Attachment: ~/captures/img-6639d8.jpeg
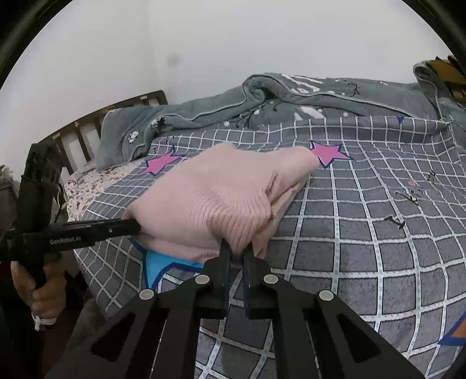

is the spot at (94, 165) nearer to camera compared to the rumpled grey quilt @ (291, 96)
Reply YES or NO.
NO.
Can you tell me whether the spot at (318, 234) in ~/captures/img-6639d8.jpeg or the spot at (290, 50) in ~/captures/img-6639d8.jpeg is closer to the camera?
spot at (318, 234) in ~/captures/img-6639d8.jpeg
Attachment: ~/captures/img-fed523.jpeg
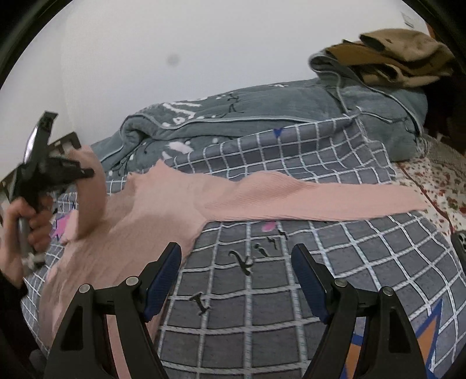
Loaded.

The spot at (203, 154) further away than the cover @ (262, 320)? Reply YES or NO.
YES.
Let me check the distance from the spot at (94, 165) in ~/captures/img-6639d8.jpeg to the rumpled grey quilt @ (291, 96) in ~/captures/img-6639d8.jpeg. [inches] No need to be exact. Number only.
39
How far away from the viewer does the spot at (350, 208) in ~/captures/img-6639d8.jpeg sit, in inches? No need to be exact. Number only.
8
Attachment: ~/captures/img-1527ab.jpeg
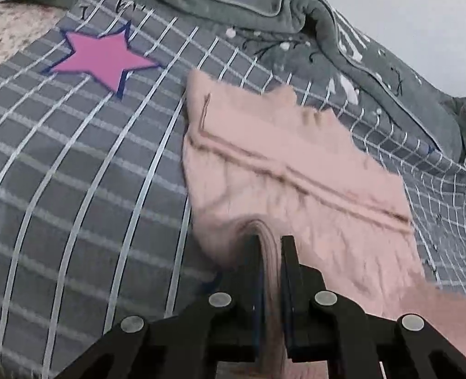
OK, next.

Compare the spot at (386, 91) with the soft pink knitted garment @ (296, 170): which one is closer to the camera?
soft pink knitted garment @ (296, 170)
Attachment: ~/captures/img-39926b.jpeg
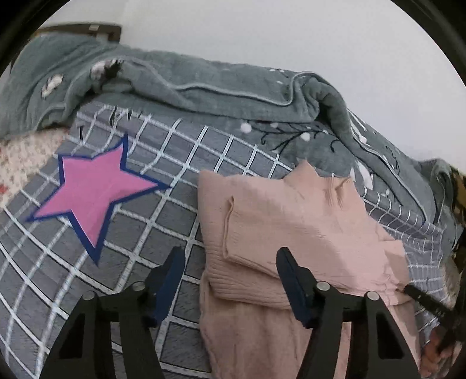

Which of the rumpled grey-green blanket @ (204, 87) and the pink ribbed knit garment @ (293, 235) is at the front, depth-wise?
pink ribbed knit garment
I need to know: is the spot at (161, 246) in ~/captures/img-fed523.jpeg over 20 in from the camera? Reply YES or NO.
NO.
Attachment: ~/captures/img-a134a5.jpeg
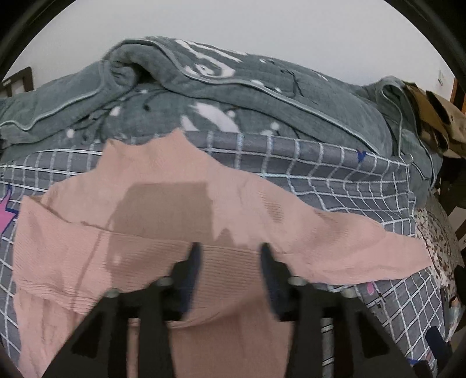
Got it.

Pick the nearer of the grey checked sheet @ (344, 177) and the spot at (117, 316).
spot at (117, 316)
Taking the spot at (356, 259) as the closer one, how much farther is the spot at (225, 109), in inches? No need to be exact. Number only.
3
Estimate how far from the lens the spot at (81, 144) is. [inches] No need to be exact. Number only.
9
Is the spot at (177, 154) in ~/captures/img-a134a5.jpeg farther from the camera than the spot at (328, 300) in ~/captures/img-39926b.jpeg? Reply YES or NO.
YES.
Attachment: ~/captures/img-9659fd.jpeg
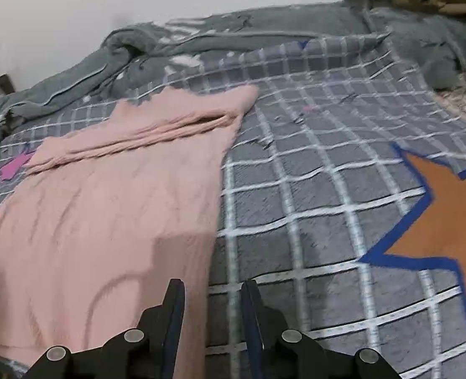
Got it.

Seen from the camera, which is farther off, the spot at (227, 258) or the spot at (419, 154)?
spot at (419, 154)
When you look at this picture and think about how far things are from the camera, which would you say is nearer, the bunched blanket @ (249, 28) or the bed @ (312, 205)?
bed
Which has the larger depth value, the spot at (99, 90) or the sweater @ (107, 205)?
spot at (99, 90)
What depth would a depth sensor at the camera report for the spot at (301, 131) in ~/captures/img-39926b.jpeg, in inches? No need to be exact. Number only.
12
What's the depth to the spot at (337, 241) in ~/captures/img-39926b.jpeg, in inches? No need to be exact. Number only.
9
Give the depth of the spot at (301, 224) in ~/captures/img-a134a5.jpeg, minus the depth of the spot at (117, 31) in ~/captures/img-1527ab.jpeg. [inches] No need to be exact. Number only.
-6
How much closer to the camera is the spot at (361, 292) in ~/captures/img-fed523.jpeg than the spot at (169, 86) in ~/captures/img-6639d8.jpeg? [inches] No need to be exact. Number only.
39
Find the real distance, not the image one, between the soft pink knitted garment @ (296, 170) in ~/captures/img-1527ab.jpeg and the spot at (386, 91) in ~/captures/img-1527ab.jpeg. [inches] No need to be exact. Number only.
16
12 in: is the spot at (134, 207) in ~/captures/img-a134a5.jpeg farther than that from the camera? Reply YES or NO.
NO.
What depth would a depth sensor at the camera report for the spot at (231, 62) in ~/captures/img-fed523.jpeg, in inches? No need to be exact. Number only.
24
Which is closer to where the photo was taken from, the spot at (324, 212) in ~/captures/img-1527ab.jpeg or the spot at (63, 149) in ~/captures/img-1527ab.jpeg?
spot at (63, 149) in ~/captures/img-1527ab.jpeg
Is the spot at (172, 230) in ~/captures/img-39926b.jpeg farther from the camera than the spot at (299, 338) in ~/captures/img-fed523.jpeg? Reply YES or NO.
YES.
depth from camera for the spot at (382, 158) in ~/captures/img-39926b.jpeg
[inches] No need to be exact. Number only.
13
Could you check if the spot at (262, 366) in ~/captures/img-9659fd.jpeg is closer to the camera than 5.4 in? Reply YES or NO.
YES.
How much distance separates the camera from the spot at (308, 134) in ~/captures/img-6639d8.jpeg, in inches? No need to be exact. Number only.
17
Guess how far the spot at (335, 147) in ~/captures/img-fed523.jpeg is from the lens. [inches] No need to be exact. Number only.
14
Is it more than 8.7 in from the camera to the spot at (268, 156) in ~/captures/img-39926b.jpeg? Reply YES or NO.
YES.
